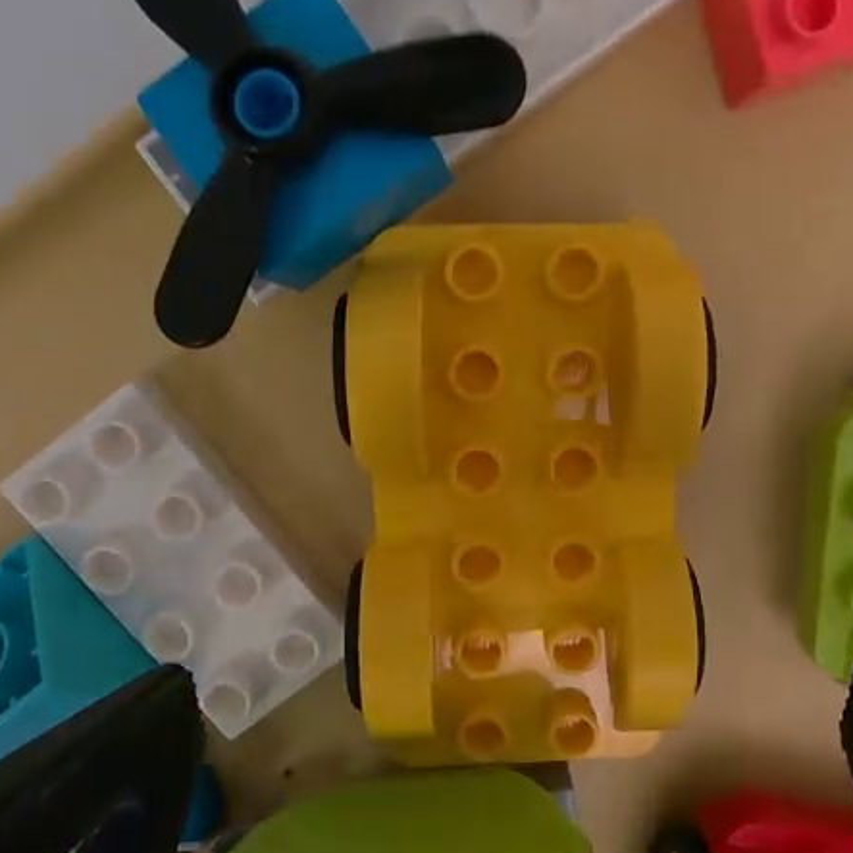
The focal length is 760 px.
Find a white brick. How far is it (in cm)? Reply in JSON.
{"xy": [176, 553], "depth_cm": 13.9}
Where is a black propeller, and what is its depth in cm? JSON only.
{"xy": [270, 110], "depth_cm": 10.4}
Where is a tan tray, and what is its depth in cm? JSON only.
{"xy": [782, 208], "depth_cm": 14.9}
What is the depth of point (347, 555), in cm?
15.3
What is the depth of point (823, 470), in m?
0.142
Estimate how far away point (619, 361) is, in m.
0.125
